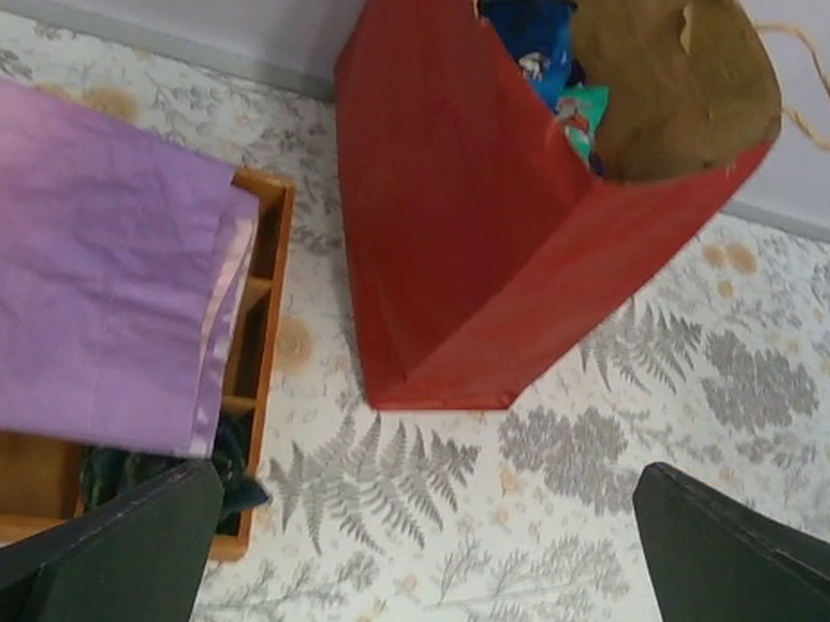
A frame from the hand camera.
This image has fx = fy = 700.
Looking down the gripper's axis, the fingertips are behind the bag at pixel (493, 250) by 0.20 metres.
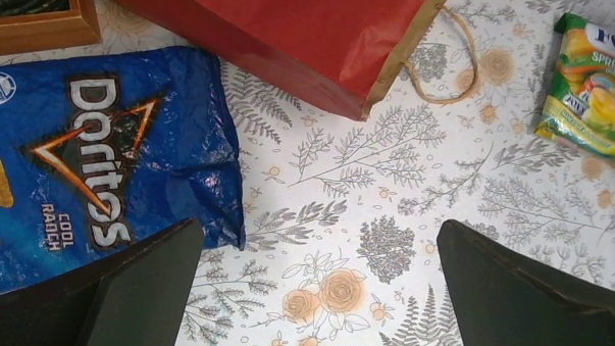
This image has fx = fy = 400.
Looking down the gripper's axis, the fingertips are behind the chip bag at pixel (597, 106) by 0.25 metres.
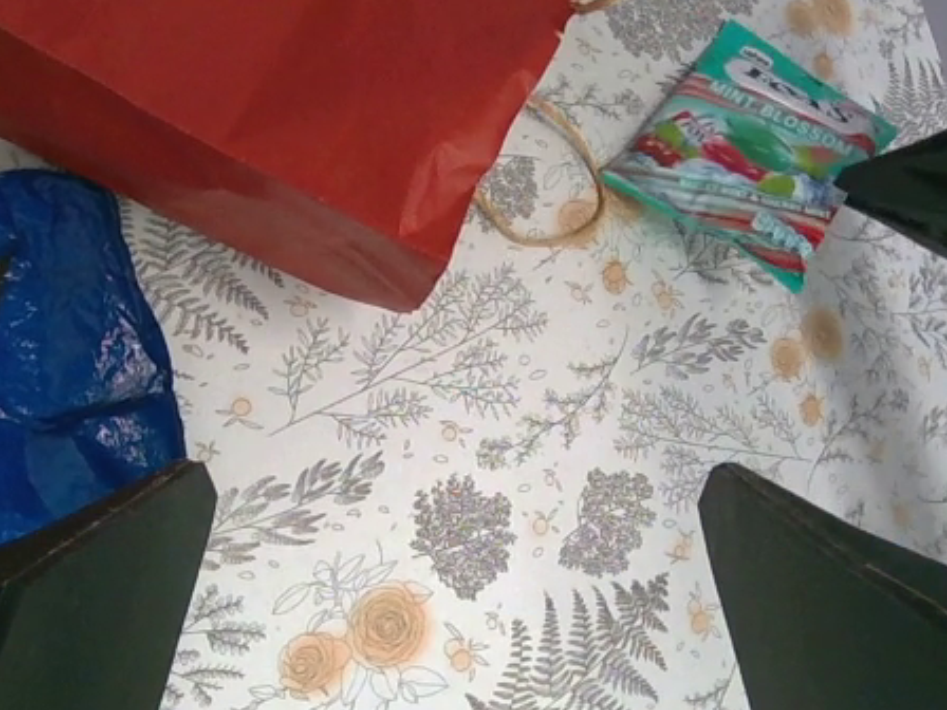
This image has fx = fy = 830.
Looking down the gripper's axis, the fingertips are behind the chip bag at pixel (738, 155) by 0.35 metres.
